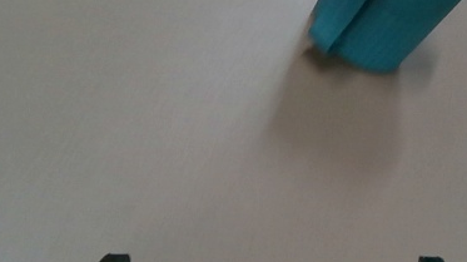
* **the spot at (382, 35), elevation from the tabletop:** 3 centimeters
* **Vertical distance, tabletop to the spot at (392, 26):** 4 centimeters
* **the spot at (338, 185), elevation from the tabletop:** 0 centimeters
